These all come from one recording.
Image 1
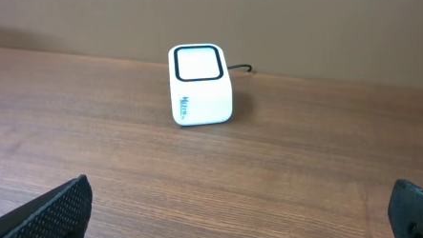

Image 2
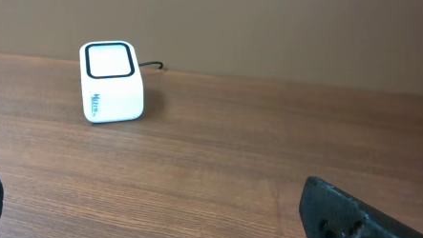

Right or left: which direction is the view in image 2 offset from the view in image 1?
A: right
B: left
A

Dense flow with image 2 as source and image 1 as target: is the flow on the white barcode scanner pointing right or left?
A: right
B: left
A

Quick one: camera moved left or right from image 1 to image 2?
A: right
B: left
A

